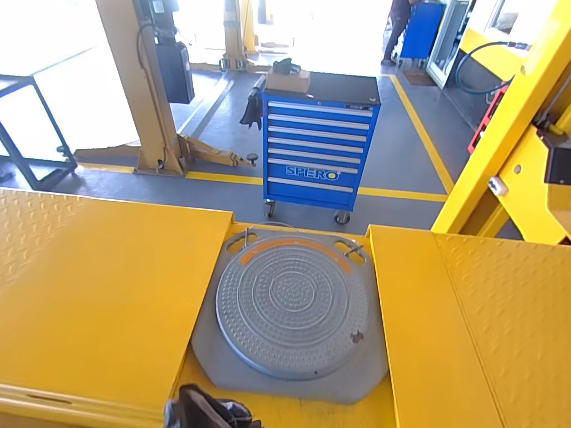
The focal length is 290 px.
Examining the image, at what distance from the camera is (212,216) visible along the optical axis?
83.7 centimetres

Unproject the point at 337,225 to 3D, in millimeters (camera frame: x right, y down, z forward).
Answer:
(411, 95, 2311)

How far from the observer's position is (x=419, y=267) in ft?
2.420

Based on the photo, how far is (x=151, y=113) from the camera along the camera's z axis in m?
2.531

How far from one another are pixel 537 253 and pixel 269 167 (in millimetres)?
1568

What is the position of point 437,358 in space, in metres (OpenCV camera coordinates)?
(0.311, 0.296, 0.611)

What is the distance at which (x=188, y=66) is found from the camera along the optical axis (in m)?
2.310

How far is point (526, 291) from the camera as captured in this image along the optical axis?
68.8cm

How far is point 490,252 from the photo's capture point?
773 mm

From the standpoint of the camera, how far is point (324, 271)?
0.696 meters

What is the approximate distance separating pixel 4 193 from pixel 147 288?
679 millimetres

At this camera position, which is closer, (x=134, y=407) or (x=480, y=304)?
(x=134, y=407)

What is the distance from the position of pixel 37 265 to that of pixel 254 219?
1661mm

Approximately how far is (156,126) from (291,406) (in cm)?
264.1

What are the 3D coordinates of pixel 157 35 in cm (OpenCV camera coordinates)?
(-97.8, -135.4, 215.3)

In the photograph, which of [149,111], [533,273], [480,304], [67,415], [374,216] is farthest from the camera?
[149,111]

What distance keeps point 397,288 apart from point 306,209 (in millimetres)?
1695

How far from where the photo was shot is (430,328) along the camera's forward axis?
0.645 metres

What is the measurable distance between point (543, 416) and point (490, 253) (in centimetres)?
36.4

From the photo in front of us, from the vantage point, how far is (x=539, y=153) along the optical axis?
103.5 cm

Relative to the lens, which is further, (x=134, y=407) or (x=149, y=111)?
(x=149, y=111)

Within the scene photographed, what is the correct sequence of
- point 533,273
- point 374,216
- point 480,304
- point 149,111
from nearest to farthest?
1. point 480,304
2. point 533,273
3. point 374,216
4. point 149,111
